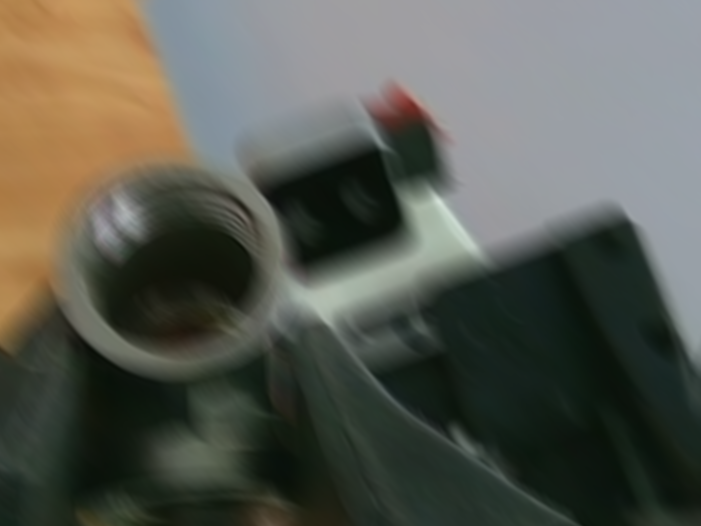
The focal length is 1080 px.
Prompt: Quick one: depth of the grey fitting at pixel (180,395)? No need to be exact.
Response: 12 centimeters.

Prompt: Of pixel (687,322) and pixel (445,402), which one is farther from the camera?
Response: Pixel (687,322).

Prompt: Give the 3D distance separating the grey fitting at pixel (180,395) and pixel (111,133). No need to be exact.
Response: 65 centimeters.

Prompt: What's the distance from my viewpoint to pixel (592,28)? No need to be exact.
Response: 81 centimeters.

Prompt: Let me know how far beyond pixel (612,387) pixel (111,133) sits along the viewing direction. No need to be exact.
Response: 44 centimeters.

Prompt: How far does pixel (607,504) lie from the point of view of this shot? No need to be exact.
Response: 30 centimeters.

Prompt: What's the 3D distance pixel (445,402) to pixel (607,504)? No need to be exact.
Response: 5 centimeters.

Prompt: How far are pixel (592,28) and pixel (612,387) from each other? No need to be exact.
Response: 55 centimeters.

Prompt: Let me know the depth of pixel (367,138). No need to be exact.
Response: 32 centimeters.

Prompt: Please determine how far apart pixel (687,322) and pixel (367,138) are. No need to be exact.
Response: 55 centimeters.

